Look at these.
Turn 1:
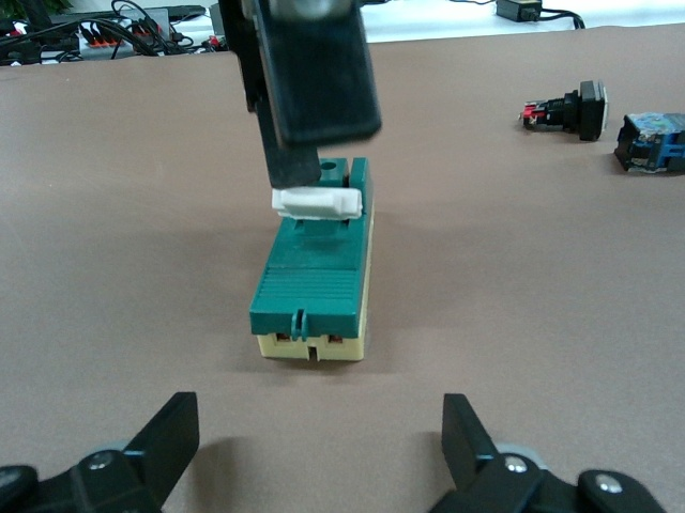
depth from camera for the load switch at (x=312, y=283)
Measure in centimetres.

17.4 centimetres.

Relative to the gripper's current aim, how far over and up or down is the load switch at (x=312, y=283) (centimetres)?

0.4 centimetres to the left, 5.2 centimetres up.

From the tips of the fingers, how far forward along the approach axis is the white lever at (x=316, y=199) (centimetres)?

2.4 centimetres.

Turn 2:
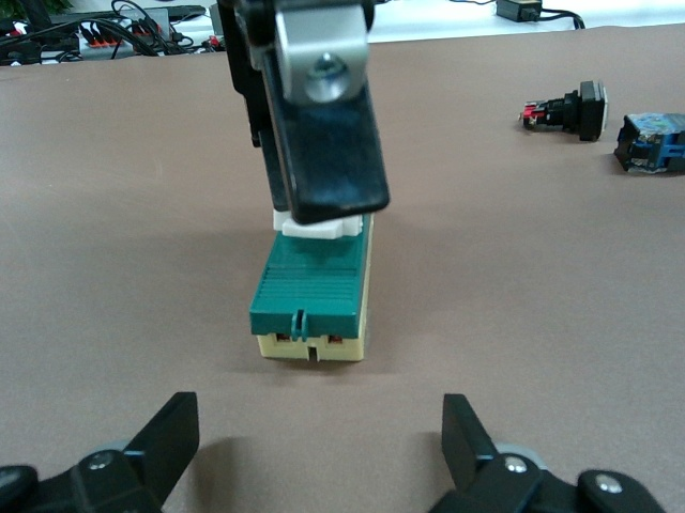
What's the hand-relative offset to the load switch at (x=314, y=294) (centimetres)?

0.3 centimetres to the left, 4.8 centimetres up, 0.9 centimetres forward.

